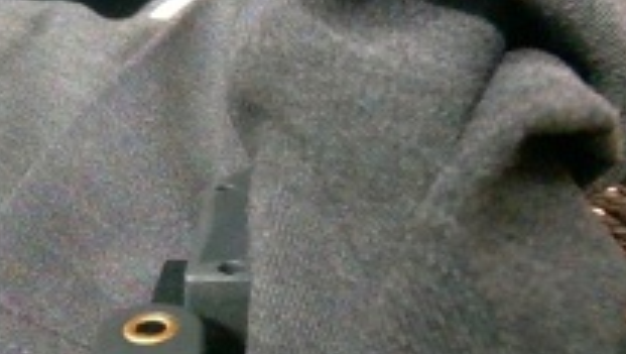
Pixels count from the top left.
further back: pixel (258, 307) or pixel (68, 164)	pixel (68, 164)
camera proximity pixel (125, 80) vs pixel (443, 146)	pixel (443, 146)
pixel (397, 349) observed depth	6 centimeters
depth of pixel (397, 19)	8 centimeters
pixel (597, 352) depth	6 centimeters
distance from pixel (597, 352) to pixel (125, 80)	11 centimeters
